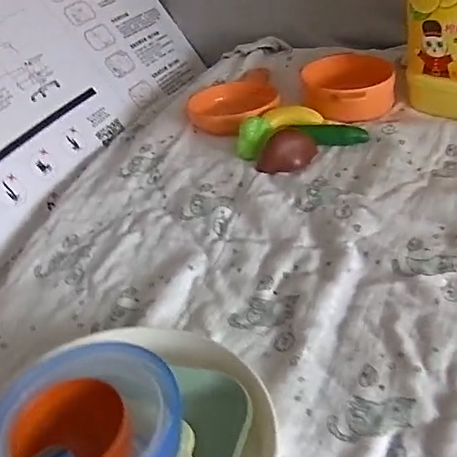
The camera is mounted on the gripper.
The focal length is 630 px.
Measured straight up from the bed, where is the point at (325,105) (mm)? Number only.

21

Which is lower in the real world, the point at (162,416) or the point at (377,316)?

point at (377,316)

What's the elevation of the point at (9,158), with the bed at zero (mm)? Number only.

32

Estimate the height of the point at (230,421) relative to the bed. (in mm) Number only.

17

